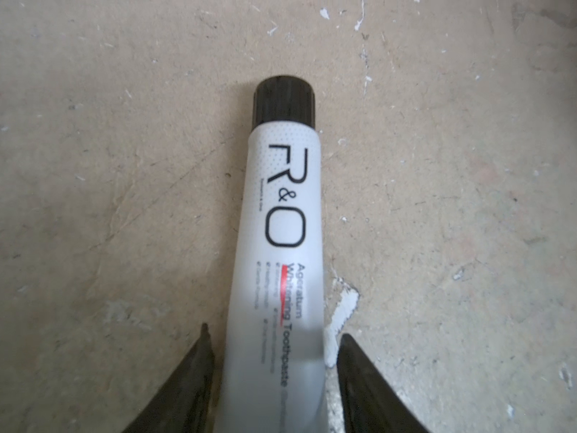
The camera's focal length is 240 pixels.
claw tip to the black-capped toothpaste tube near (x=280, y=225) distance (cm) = 5
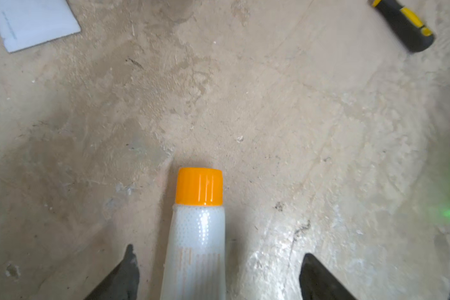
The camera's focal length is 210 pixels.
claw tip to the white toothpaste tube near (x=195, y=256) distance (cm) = 2
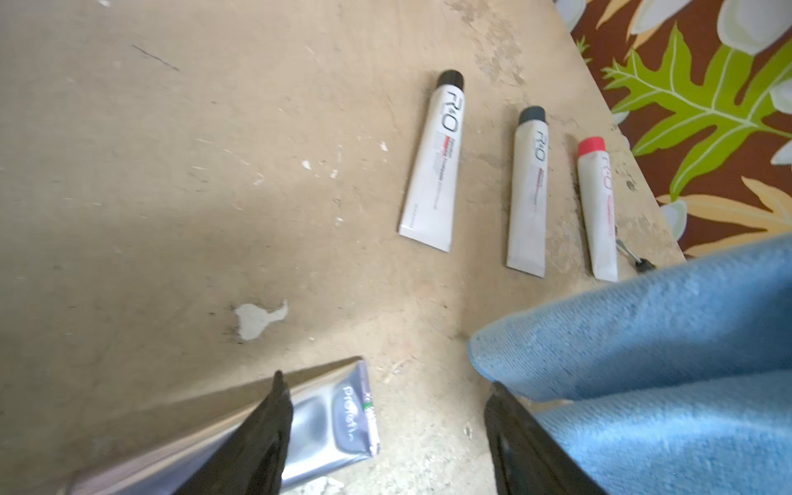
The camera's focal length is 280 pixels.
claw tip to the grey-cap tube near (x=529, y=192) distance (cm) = 25
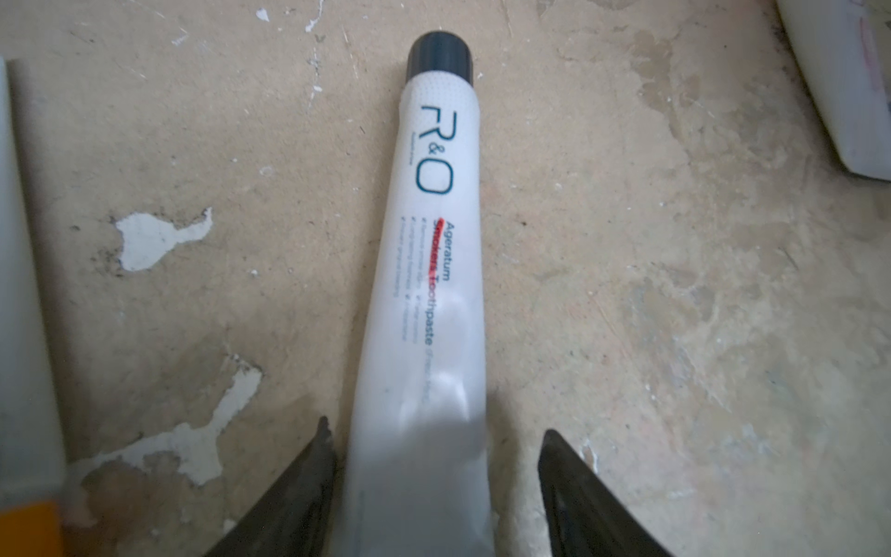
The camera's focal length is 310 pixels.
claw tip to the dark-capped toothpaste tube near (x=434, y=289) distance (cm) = 5
